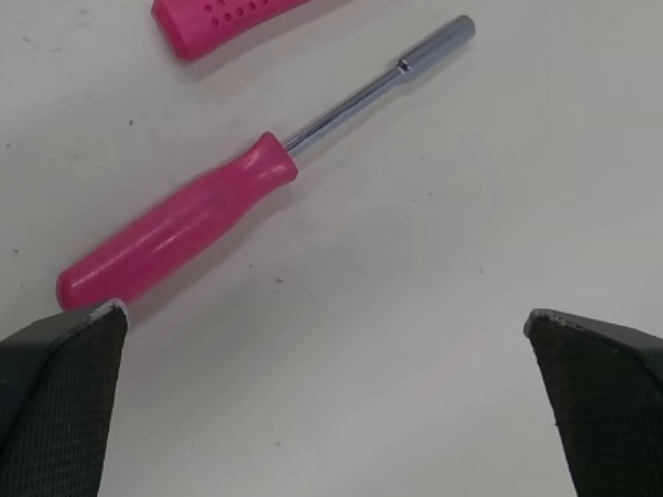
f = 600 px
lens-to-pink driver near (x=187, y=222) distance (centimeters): 18.5
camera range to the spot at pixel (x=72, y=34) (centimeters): 19.4
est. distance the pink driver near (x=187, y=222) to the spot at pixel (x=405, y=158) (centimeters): 8.3
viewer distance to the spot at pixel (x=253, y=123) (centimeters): 20.9
